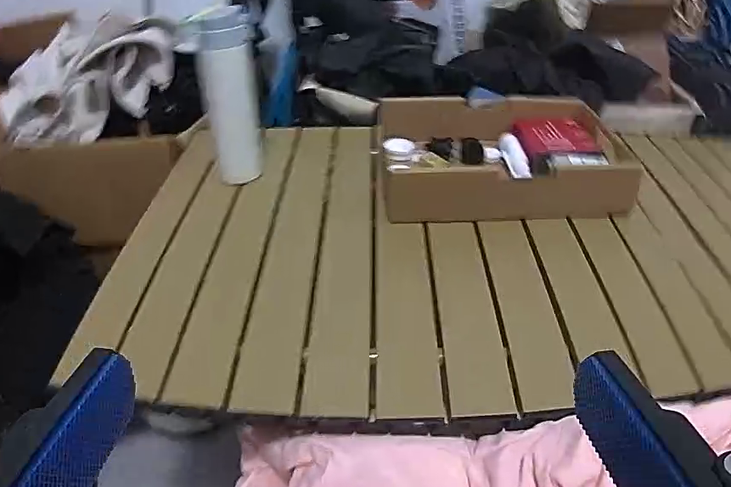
Teleop here, how wide is the bottle at <226, 66> so I can set the jaws? (in cm)

6.6 cm

Tell me how far into the scene the bottle at <226, 66> sits, measured from the camera. (in cm)

59.7 cm

How far away does the box at <457, 193> sit from the point where this was shot? (in cm)

57.6 cm

